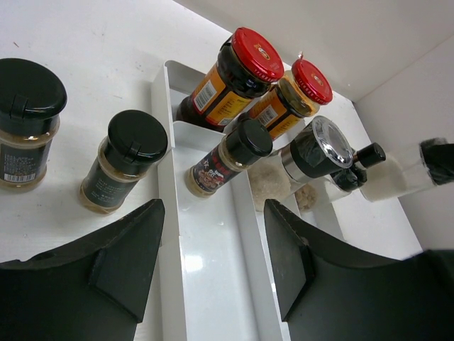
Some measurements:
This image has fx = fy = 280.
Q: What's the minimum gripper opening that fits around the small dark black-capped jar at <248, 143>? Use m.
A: 0.034 m.
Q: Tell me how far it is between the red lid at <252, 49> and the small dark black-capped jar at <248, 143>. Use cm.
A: 9.9 cm.
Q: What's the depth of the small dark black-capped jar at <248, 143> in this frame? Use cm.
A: 24.4 cm.
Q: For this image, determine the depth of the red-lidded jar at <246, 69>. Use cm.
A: 26.7 cm.
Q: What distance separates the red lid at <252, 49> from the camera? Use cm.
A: 26.9 cm.
